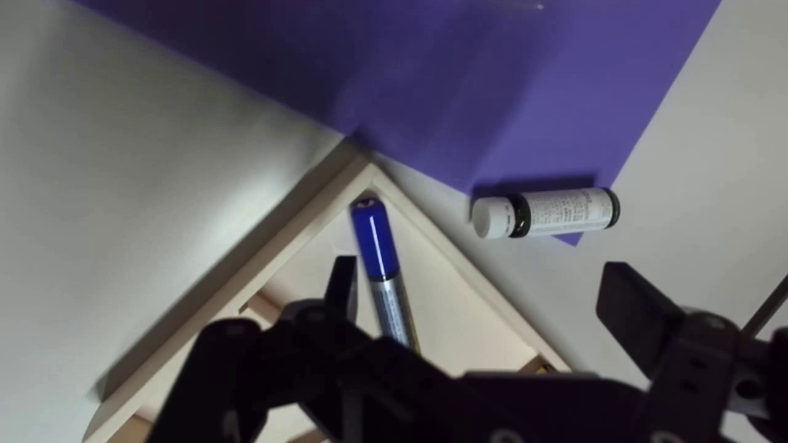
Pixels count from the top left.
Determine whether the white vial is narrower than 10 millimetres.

No

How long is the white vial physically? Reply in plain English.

Somewhere around 81 millimetres.

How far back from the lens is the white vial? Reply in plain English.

About 232 millimetres.

